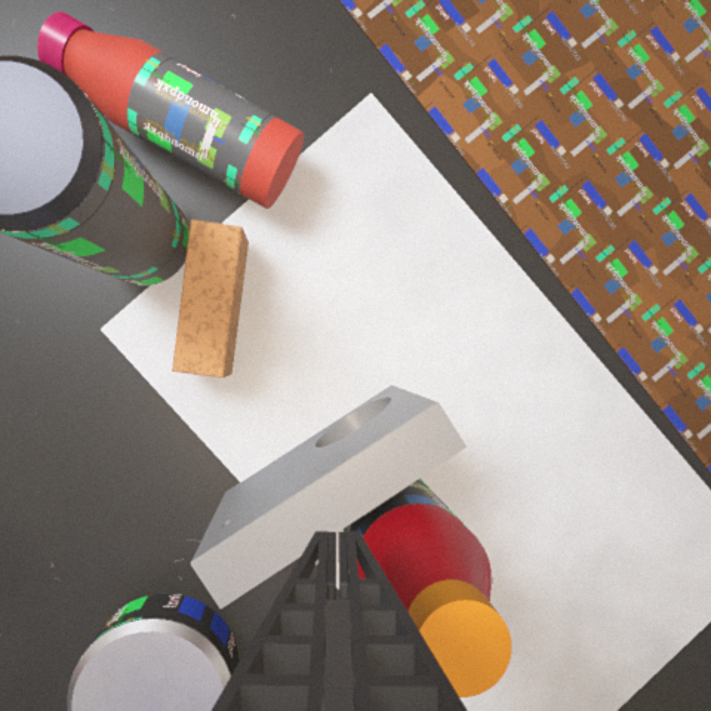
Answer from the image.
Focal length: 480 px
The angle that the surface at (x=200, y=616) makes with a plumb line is 0 degrees.
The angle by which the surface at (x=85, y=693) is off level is 0 degrees.
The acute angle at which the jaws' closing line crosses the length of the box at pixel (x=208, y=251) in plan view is 82 degrees.
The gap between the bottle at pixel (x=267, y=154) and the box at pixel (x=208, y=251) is 17 mm.
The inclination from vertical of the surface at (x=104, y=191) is 0 degrees.
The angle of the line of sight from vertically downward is 7 degrees.
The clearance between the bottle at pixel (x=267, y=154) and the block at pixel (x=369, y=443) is 121 mm.
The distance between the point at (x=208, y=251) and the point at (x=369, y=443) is 126 mm.
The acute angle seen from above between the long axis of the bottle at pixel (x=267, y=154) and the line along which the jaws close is 29 degrees.
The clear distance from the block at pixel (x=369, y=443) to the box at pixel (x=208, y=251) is 56 mm.
